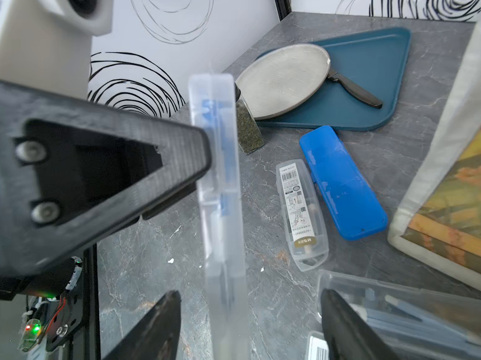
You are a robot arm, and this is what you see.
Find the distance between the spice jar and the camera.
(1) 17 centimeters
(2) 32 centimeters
(2)
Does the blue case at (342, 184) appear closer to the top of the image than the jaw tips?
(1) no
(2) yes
(2)
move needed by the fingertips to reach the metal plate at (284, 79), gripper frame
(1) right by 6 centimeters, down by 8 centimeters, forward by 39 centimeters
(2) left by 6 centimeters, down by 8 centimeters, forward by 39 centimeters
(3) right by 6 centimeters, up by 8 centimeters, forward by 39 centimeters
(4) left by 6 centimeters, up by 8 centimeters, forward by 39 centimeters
(3)
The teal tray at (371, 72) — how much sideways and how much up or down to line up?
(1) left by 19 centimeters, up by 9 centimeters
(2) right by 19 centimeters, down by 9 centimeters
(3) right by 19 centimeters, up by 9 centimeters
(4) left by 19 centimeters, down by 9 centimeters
(3)
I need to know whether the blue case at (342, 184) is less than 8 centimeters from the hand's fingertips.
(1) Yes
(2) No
(2)
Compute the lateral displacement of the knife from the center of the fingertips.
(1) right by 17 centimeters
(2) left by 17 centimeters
(1)
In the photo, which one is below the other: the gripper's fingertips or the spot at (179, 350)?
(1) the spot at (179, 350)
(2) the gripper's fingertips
(1)
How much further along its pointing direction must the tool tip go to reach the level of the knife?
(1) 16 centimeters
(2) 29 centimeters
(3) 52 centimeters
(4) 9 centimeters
(2)
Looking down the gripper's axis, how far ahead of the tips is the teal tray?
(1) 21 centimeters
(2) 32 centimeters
(2)
